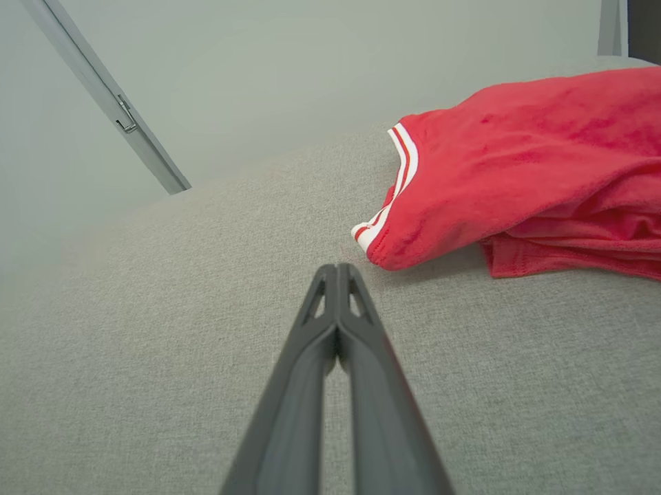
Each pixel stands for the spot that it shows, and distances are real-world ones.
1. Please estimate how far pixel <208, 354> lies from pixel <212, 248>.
12.0 cm
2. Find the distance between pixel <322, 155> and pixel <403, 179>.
17.7 cm
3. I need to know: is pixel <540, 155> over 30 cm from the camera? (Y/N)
N
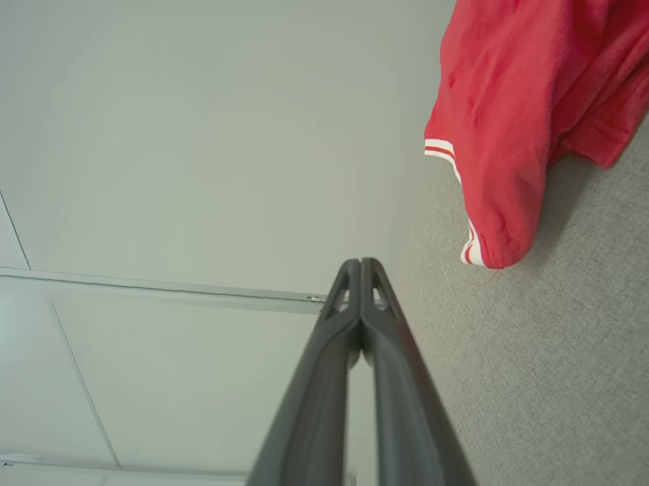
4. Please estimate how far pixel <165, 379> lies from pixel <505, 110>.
118.8 cm
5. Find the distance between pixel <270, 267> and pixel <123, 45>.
54.6 cm
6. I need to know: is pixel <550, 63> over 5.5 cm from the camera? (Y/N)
Y
